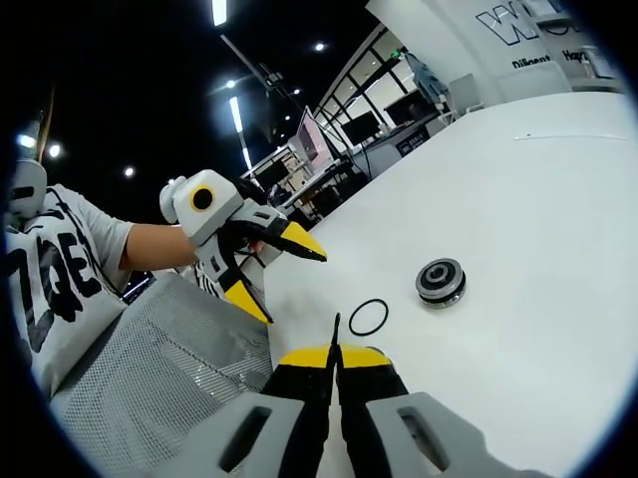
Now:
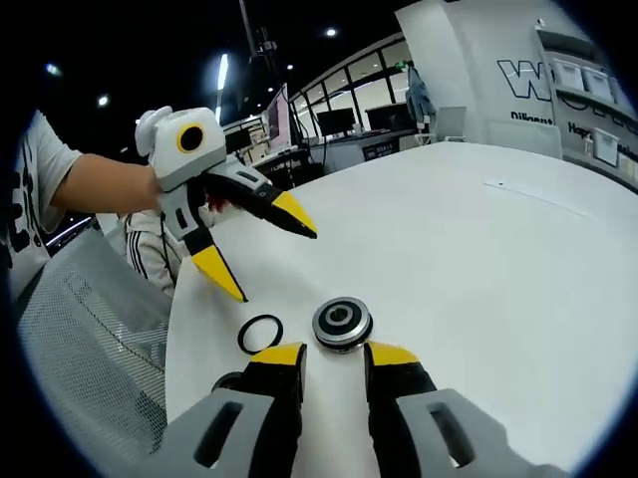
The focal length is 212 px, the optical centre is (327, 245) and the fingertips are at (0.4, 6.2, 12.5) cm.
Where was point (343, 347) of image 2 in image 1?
[444, 300]
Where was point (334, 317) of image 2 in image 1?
[433, 275]
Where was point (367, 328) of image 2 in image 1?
[461, 280]
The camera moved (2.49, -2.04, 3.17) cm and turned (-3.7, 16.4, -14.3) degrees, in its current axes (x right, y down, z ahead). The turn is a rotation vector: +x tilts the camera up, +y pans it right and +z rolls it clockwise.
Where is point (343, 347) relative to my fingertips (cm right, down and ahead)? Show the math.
Same point in image 1: (444, 300)
Lens distortion: noticeable, but triangulation still works here
Without the rotation = (444, 300) rotated by (3.7, -16.4, 14.3) degrees = (360, 298)
Shift in y = 298 - 347 = -49 px
Pixels from centre = 298 - 245 = 53 px
Depth = (focal length * move down - pixels from centre * move ahead) / shift = (212 * (-2.04) - 53 * 3.17) / (-49) = (-432.48 - 168.01) / (-49) = -600.49 / (-49) = 12.3 cm
Right of the camera ≈ 1.0 cm
Down from the camera ≈ 6.6 cm
From the fingertips = (right, down, depth) - fingertips = (1.0, 6.6, 12.3) - (0.4, 6.2, 12.5) = (0.6, 0.4, -0.2) cm
If I closed now, would that point be between the fingertips? yes
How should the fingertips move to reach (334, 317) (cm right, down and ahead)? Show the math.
Same point in image 1: (433, 275)
Lens distortion: too large to triangulate
Depth ≈ 14.5 cm
Right of the camera ≈ 0.5 cm
Down from the camera ≈ 5.2 cm
From the fingertips = (right, down, depth) - fingertips = (0.5, 5.2, 14.5) - (0.4, 6.2, 12.5) = (0.1, -1.0, 2.0) cm
If I closed now, would that point be between the fingertips? no
